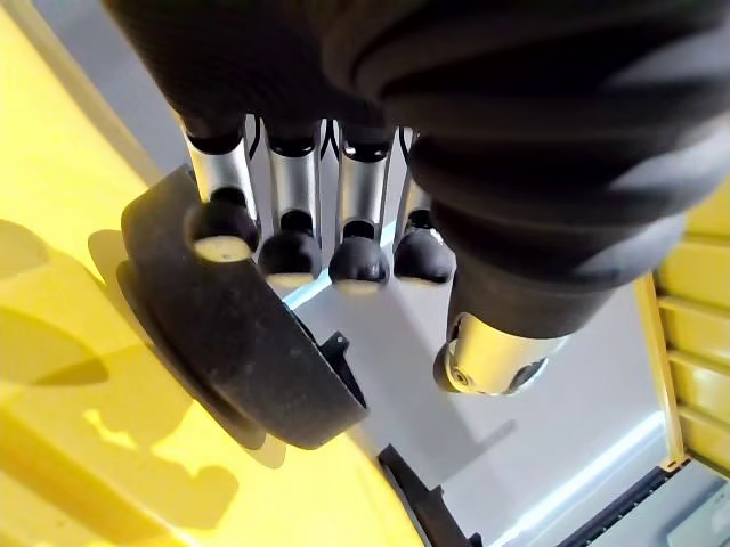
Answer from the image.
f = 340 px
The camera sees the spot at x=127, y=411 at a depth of 9.5 centimeters.
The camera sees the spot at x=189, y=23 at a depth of 6.0 centimeters.
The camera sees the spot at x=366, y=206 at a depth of 14.7 centimeters.
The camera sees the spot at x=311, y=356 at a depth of 14.5 centimeters.
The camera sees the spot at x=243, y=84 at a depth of 7.4 centimeters.
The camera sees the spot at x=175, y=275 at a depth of 13.1 centimeters.
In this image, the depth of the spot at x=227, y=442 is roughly 12.9 centimeters.
